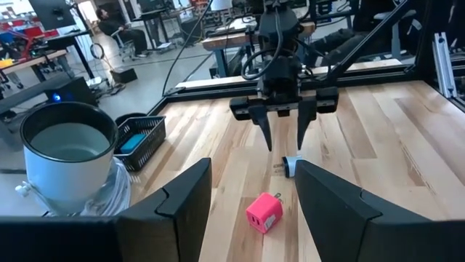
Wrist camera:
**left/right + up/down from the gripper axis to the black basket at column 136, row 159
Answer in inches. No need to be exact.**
8 inches left and 6 inches down.

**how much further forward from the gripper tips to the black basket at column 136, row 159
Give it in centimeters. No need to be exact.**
Approximately 34 centimeters.

